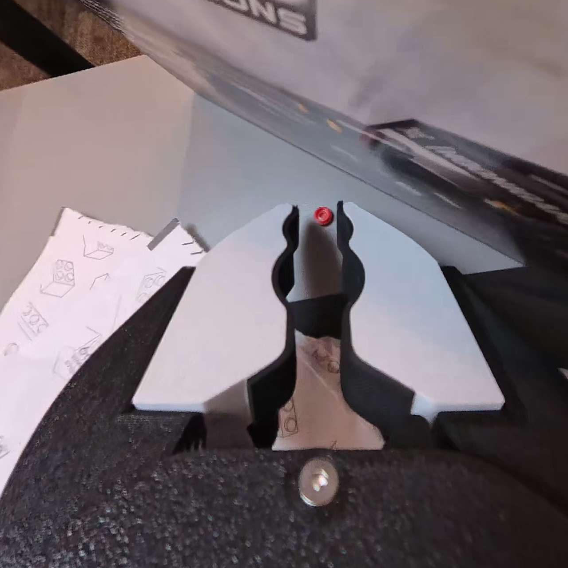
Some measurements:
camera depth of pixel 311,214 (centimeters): 15.4
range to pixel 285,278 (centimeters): 10.2
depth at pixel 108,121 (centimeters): 18.9
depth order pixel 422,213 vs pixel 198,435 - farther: pixel 422,213
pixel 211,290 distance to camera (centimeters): 9.1
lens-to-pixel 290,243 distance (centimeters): 10.4
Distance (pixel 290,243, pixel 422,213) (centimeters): 6.8
